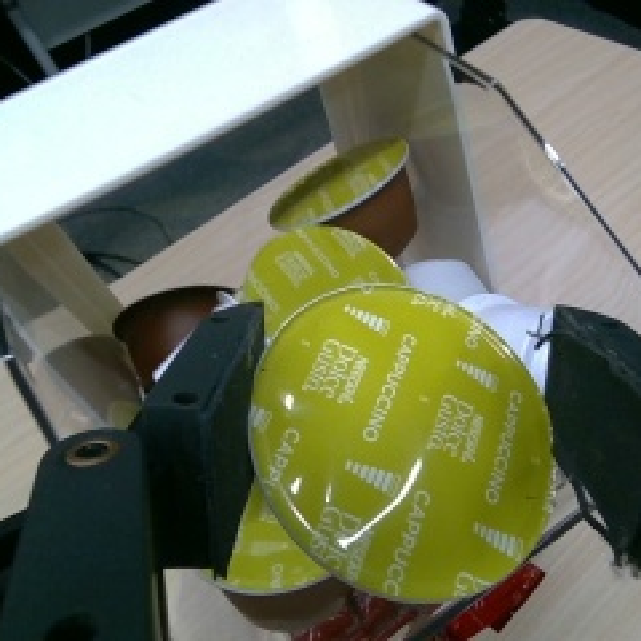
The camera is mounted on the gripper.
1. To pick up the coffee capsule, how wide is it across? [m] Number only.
0.048
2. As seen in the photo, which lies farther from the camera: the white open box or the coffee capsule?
white open box
